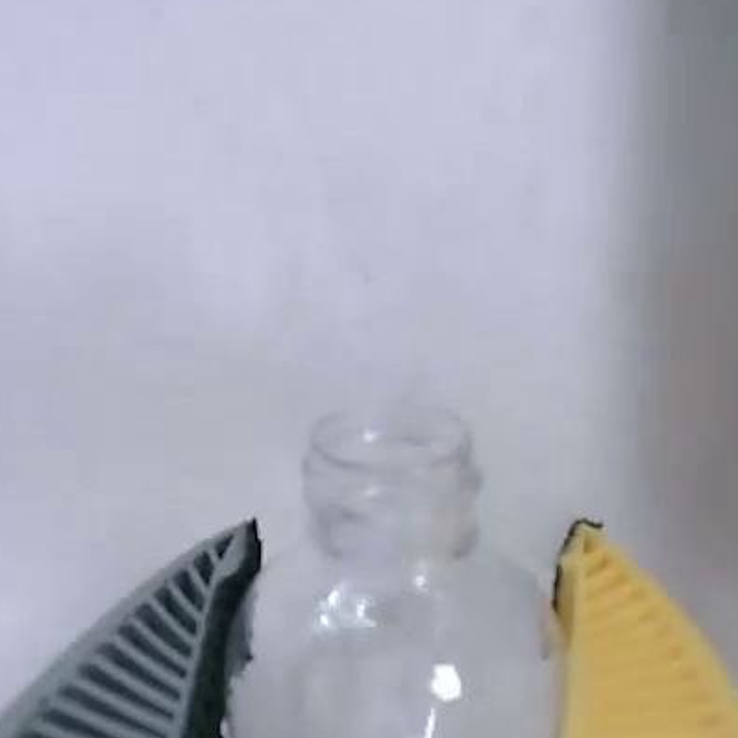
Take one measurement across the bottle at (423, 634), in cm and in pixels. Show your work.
Actual size ≈ 3.6 cm
Endpoints: (254, 634), (546, 634)
Apparent size = 546 - 254 = 292 px
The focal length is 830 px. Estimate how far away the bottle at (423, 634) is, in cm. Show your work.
Distance = focal length * actual size / apparent size = 830 * 3.6 / 292 = 10.2 cm
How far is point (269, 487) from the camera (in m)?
0.157
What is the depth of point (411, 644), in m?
0.097
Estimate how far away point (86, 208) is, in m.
0.148
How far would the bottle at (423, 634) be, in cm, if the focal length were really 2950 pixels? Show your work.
Distance = focal length * actual size / apparent size = 2950 * 3.6 / 292 = 36.4 cm
